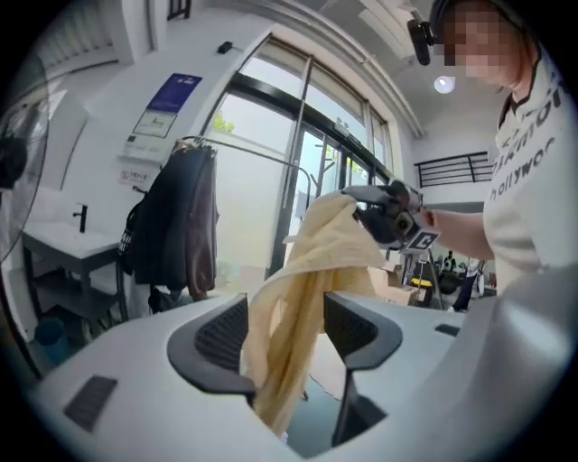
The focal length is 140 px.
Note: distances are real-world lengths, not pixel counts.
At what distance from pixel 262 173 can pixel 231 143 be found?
17.77 inches

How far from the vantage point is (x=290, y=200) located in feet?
4.85

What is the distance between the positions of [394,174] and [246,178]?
3.33 meters

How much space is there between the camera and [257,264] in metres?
1.34

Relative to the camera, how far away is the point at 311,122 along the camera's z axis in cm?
155.8

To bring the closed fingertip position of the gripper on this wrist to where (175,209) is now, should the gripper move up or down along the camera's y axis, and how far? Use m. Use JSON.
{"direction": "up", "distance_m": 0.125}

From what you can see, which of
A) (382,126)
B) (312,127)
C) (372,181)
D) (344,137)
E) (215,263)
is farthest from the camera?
(382,126)

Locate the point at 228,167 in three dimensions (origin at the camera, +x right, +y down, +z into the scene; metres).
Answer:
(-0.567, -0.584, 1.198)

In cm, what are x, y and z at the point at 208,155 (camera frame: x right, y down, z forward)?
(-40.4, -37.1, 59.8)

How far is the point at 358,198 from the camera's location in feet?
0.71

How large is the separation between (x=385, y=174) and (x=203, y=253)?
331.4 cm

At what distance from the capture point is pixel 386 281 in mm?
1691

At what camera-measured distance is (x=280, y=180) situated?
57.04 inches

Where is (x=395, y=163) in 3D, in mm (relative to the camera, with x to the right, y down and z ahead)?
(2611, -1545, 2608)

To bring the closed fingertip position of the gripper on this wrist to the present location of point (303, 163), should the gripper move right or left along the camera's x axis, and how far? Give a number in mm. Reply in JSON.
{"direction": "right", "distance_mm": 200}

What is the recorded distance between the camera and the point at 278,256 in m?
1.37

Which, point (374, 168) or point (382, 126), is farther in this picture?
point (382, 126)

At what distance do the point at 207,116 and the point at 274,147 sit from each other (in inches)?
29.94

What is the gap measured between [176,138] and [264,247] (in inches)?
47.09

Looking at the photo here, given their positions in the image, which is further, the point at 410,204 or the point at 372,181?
the point at 372,181

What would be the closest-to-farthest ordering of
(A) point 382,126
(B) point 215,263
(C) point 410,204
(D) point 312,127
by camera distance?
(C) point 410,204
(B) point 215,263
(D) point 312,127
(A) point 382,126

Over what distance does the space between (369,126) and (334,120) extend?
131.1 centimetres

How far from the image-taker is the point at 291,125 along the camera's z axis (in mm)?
1504

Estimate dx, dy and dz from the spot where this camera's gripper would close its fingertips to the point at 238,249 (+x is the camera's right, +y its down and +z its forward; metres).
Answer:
(-0.468, 0.157, 1.151)

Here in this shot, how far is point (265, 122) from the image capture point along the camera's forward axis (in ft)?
4.44

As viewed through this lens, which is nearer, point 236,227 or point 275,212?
point 236,227

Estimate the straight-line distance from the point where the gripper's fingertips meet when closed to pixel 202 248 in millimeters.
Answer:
597
